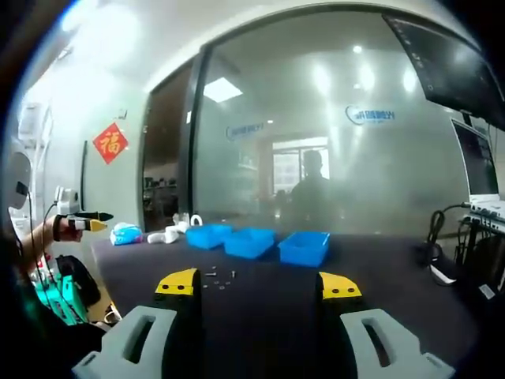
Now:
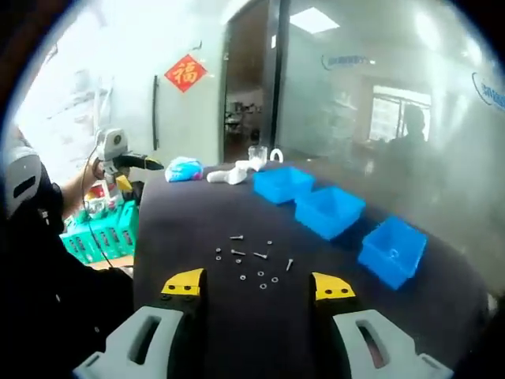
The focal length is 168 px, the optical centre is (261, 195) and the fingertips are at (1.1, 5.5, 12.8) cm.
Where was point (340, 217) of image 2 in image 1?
[258, 239]
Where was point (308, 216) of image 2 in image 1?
[235, 248]
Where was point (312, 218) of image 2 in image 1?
[239, 248]
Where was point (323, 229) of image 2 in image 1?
[249, 253]
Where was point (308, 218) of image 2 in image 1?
[236, 249]
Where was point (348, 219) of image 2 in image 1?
[266, 243]
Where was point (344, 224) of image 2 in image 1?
[264, 246]
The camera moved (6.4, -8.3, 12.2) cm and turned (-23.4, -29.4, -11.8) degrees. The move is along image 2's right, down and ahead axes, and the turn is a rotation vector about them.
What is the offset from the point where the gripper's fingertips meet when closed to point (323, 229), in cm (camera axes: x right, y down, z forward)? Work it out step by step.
Match in image 1: (249, 253)
Lens distortion: small
Without the rotation = (249, 253) rotated by (23.4, 29.4, 11.8) degrees = (334, 189)
Shift in y = 189 − 229 = -40 px
Pixels from centre = 189 − 195 = -6 px
Depth = (focal length × move down − pixels from centre × move ahead) ÷ shift = (168 × (-8.3) − (-6) × 12.2) ÷ (-40) = (-1394.4 − (-73.2)) ÷ (-40) = -1321.2 ÷ (-40) = 33.0 cm
Right of the camera ≈ 12.8 cm
Down from the camera ≈ 7.2 cm
From the fingertips = (right, down, depth) − fingertips = (12.8, 7.2, 33.0) − (1.1, 5.5, 12.8) = (11.7, 1.7, 20.2) cm
Between the fingers? no
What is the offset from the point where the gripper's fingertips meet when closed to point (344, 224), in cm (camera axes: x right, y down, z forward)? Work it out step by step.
Match in image 1: (264, 246)
Lens distortion: small
Without the rotation = (264, 246) rotated by (23.4, 29.4, 11.8) degrees = (353, 186)
Shift in y = 186 − 224 = -38 px
Pixels from centre = 186 − 195 = -9 px
Depth = (focal length × move down − pixels from centre × move ahead) ÷ shift = (168 × (-8.3) − (-9) × 12.2) ÷ (-38) = (-1394.4 − (-109.8)) ÷ (-38) = -1284.6 ÷ (-38) = 33.8 cm
Right of the camera ≈ 18.4 cm
Down from the camera ≈ 6.6 cm
From the fingertips = (right, down, depth) − fingertips = (18.4, 6.6, 33.8) − (1.1, 5.5, 12.8) = (17.3, 1.1, 21.0) cm
Between the fingers? no
